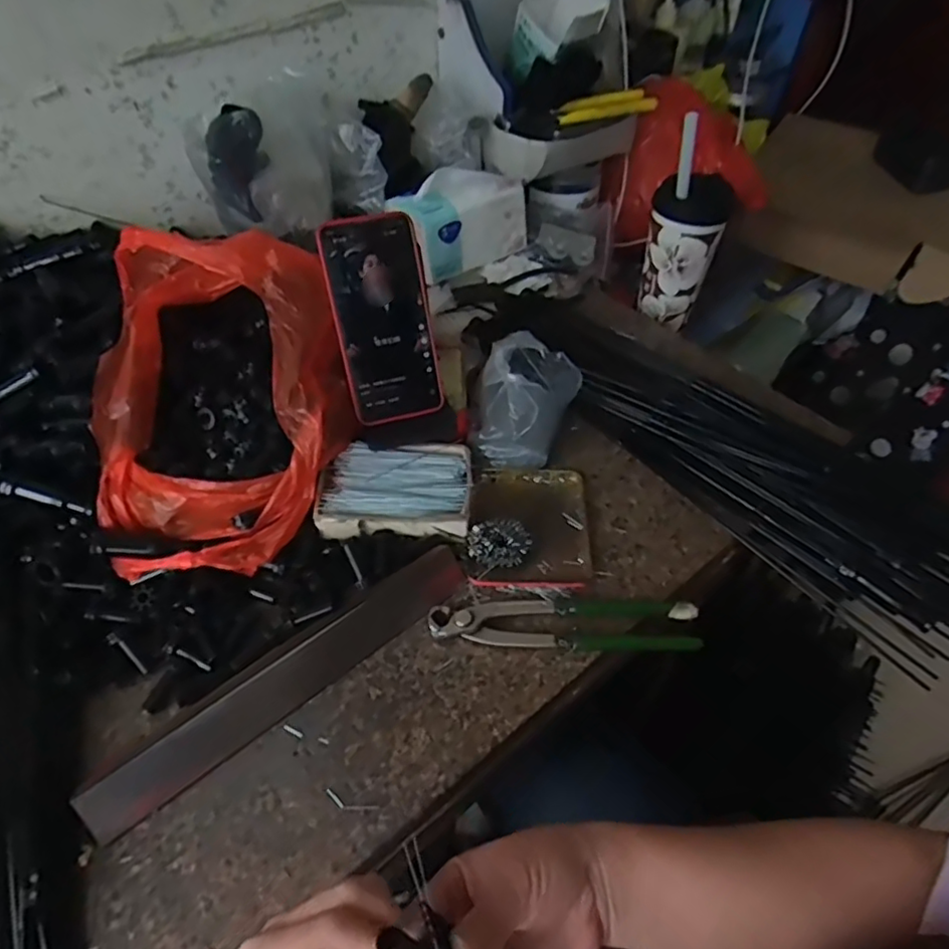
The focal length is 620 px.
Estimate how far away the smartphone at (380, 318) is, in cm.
51.1
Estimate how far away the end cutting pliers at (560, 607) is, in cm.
46.5
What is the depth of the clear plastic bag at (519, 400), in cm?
57.4
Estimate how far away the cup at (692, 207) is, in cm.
70.6
